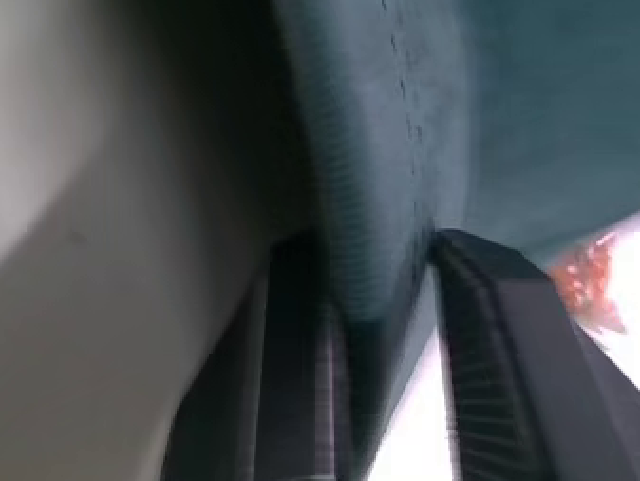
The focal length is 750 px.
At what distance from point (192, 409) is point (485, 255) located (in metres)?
0.04

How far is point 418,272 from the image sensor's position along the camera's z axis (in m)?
0.09

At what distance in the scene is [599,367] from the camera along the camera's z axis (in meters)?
0.07

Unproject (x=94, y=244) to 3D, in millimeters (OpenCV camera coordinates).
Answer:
(-28, 0, 90)

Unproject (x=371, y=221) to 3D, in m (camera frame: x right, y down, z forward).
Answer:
(0.005, -0.002, 0.075)

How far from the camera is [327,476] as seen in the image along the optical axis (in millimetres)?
63

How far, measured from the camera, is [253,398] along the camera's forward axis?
65 millimetres

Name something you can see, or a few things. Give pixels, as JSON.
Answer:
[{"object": "cap", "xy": [422, 52]}]

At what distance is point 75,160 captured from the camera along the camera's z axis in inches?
3.51

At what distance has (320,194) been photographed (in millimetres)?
75

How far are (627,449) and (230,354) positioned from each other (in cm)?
3.5

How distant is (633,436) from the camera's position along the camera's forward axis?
6.6 centimetres

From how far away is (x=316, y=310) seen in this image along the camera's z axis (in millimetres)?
72
